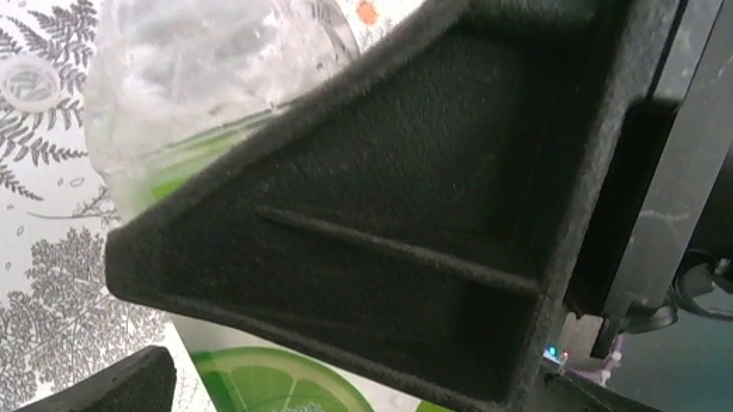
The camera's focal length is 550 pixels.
> How far should the end effector advance along its axis to be level with the pale round cap?
1: 4.8 centimeters 2: 49.1 centimeters 3: 22.7 centimeters 4: 10.4 centimeters
3
> Let me know the depth of the broad black wedge.
1: 12.6 centimeters 2: 8.9 centimeters 3: 17.8 centimeters
2
> Where does the pale round cap sit, left or right, with respect to the gripper?
1: right 2: left
2
